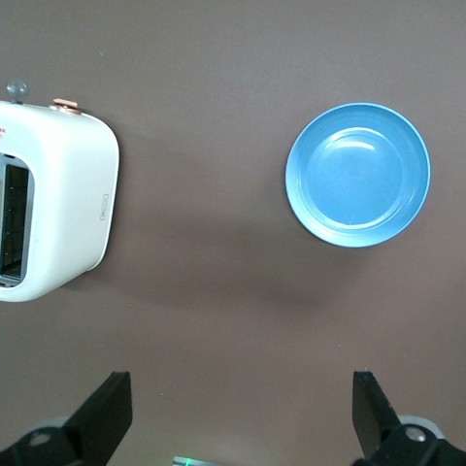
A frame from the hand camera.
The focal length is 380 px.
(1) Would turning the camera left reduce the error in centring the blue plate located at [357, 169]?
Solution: no
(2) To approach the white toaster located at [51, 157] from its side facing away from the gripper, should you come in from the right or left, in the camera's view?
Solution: left
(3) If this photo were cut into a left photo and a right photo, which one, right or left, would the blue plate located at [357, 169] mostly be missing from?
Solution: left
